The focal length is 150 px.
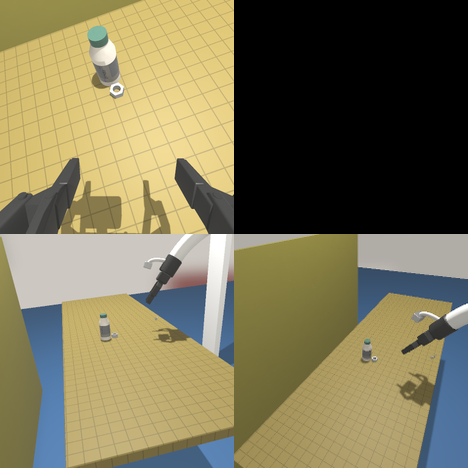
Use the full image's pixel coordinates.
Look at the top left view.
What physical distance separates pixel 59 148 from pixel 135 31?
12.39 inches

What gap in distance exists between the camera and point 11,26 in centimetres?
64.3

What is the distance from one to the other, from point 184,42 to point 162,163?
10.51 inches

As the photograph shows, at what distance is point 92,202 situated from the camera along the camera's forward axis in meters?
0.252

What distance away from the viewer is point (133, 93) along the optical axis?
0.309 meters

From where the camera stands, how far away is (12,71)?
0.371 meters

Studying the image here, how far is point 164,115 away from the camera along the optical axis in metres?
0.286

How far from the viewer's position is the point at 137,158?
26.6 cm

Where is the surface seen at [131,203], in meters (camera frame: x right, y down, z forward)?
(0.023, 0.140, 0.244)

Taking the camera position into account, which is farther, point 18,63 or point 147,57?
point 18,63

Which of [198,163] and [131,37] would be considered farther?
[131,37]

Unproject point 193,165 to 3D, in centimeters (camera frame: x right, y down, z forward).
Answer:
(12.7, 8.1, 25.1)

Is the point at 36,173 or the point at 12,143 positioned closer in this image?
the point at 36,173

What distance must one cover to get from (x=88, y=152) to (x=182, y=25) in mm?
352

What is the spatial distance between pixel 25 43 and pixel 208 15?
0.458m

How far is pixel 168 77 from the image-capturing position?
0.311 meters

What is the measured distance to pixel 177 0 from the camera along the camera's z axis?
379 mm

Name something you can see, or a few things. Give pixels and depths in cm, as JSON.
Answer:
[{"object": "bottle", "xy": [103, 56], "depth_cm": 24.3}, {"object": "nut", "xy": [115, 87], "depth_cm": 31.1}]
